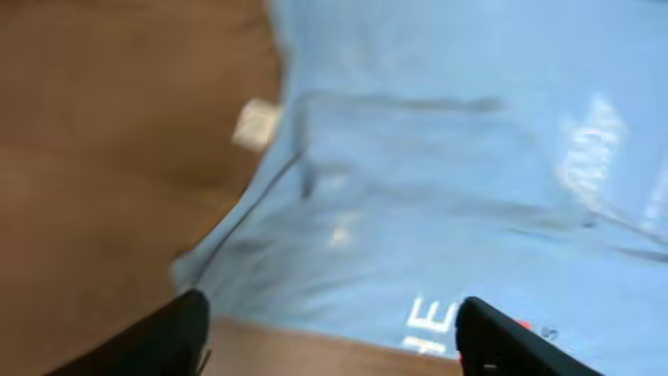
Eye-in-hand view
Prompt: what depth is point [344, 189] at
A rough figure will do.
Response: About 241 mm from the camera.

Prompt: Point [79, 126] is it farther from camera than point [436, 73]? Write 1 for yes and 0 for no.
Response: 0

Prompt: What's the as-the-crow-flies distance from point [575, 286] to point [79, 126]? A rough figure will do.
Response: Roughly 384 mm.

Prompt: Is point [396, 144] less than 400 mm away from where the picture was taken? Write 1 for yes and 0 for no.
Response: 1

Prompt: What distance is point [570, 55] from the camera at? A rough figure will do.
Response: Approximately 261 mm.

